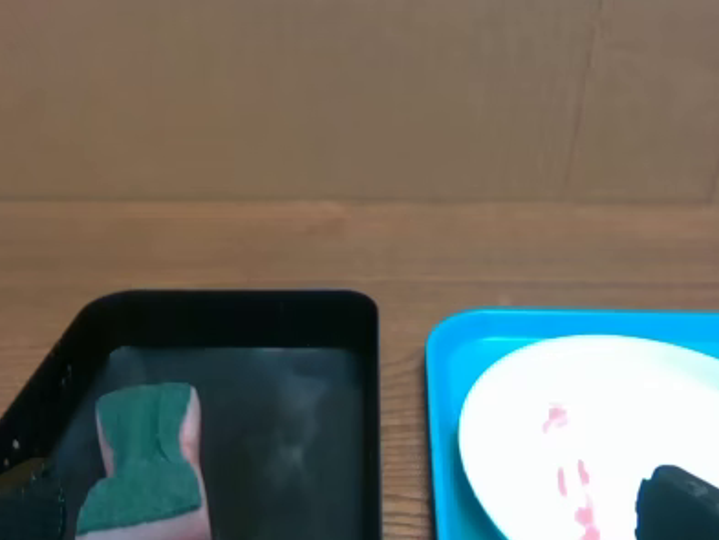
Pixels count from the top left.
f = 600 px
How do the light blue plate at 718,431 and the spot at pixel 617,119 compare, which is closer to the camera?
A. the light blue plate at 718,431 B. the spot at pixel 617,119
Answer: A.
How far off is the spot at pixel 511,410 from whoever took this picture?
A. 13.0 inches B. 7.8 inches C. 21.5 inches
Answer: A.
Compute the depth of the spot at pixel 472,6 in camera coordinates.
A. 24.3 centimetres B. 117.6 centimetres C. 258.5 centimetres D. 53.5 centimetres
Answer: D.
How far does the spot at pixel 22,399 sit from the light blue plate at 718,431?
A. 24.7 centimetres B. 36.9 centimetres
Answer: B.
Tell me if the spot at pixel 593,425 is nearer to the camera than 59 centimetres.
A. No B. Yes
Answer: B.
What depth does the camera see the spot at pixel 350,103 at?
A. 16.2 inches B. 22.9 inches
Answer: B.
